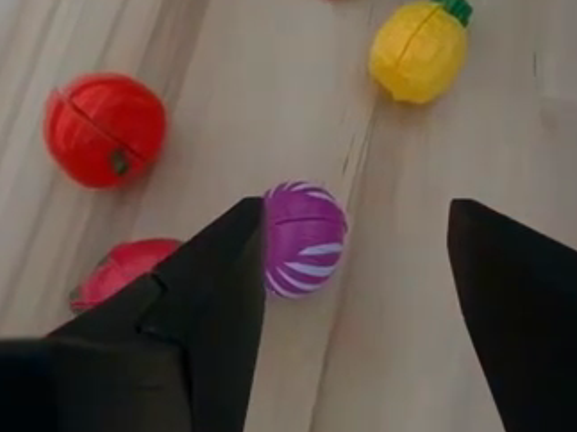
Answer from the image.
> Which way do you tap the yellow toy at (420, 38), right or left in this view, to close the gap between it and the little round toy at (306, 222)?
left
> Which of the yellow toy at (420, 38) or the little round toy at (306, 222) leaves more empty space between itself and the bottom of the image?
the yellow toy
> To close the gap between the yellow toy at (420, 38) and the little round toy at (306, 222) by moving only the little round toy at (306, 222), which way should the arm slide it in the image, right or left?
right
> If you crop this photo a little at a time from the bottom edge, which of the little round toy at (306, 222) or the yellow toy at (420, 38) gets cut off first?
the little round toy
